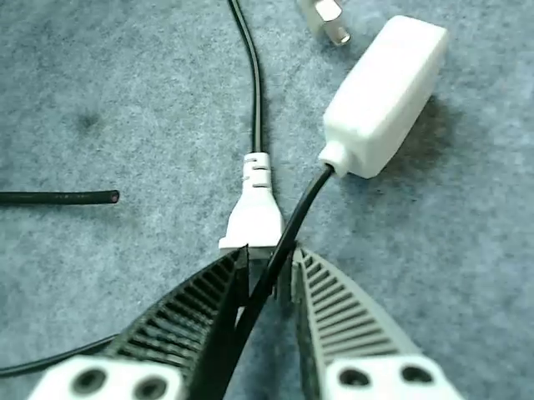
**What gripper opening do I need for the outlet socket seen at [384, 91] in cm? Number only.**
2.8

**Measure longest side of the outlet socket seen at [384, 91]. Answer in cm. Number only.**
5.4

